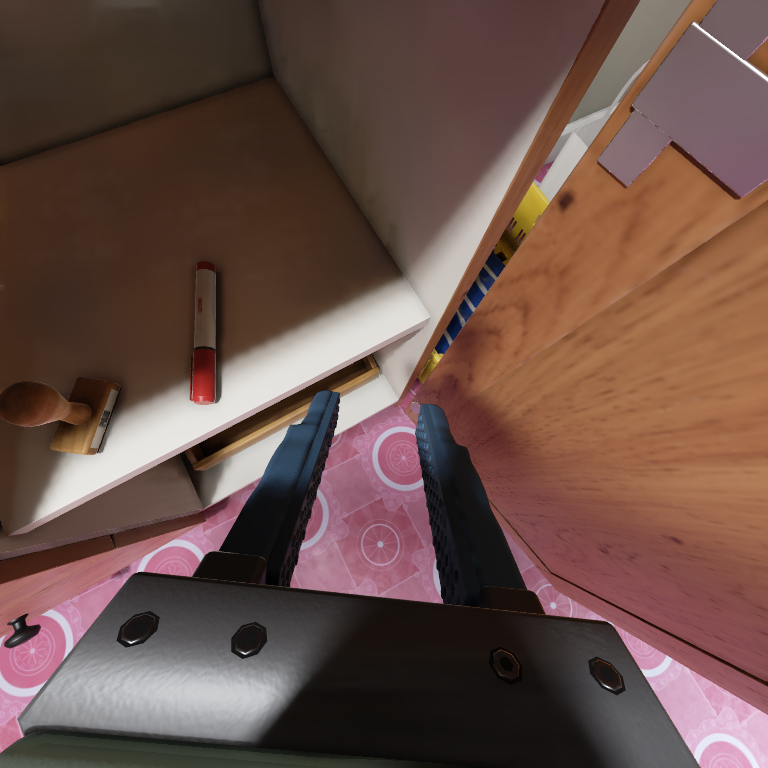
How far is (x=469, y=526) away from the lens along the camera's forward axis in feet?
0.294

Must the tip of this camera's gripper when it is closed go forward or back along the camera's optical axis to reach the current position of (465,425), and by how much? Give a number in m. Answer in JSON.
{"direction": "forward", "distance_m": 0.287}

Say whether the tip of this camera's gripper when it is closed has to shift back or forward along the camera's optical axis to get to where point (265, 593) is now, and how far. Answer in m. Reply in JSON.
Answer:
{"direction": "back", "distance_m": 0.113}

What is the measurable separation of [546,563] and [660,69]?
2.089ft

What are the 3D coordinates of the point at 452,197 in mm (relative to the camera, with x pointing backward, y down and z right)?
(-221, -120, 44)

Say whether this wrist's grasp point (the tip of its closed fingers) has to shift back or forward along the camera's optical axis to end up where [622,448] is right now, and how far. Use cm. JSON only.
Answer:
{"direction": "forward", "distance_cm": 6.4}

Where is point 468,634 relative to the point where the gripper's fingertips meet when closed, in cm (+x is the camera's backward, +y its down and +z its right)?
(11.4, 2.5, 1.6)

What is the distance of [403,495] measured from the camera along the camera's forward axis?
71.4 centimetres

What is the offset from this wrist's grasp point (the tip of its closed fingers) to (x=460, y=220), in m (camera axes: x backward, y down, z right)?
(-0.058, -0.121, 0.053)

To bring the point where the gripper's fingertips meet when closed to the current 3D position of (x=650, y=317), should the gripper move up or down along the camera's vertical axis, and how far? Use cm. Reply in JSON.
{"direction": "up", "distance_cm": 4.5}

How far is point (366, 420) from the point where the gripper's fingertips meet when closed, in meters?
0.586

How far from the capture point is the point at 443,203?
0.233 m

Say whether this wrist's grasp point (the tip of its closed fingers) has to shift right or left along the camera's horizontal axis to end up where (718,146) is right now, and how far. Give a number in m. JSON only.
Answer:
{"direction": "right", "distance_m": 0.102}

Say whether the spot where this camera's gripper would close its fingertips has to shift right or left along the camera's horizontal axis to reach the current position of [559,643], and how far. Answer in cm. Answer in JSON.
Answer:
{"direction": "right", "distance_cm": 3.0}

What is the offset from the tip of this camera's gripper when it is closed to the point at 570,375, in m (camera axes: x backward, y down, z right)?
(-0.059, -0.020, 0.126)

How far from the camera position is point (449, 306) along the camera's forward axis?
30.3 centimetres

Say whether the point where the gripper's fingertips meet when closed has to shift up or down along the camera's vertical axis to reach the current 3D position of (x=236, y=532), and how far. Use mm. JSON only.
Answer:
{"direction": "down", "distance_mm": 19}

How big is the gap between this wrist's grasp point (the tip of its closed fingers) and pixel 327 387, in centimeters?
50.6

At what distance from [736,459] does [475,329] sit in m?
0.169

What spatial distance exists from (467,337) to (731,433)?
17.5 centimetres
